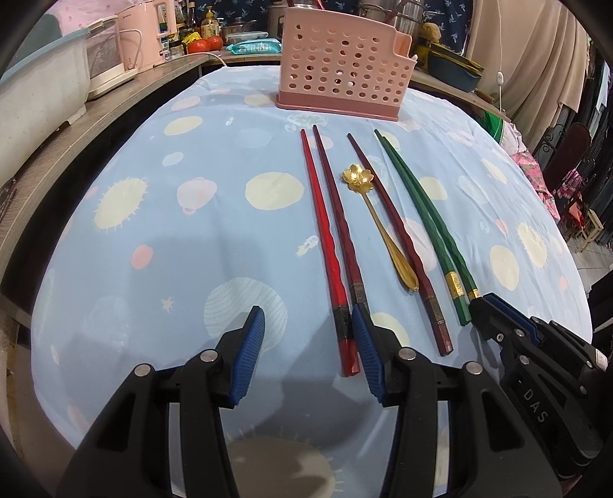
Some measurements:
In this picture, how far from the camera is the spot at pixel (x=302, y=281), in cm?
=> 14 cm
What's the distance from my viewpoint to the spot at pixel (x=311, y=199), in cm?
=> 18 cm
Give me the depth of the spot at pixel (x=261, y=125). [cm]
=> 24 cm
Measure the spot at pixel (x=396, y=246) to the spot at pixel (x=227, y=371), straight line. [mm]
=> 138 mm
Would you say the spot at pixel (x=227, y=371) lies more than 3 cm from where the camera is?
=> yes
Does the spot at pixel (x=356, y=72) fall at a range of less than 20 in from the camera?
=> yes
